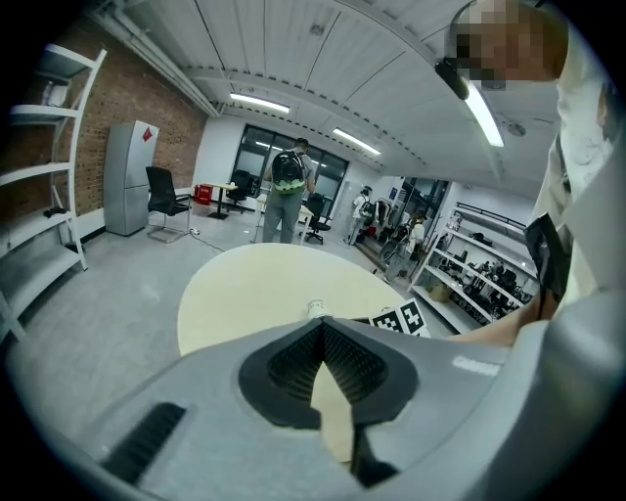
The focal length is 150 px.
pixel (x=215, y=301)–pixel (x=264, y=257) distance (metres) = 0.4
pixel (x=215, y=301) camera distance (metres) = 0.4
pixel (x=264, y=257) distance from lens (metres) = 0.7
